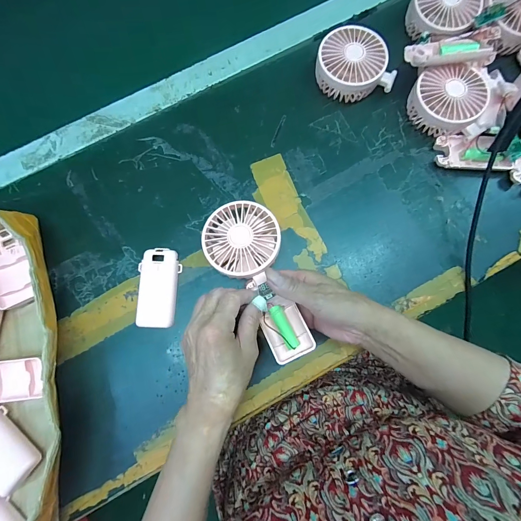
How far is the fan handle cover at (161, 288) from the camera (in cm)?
35.0
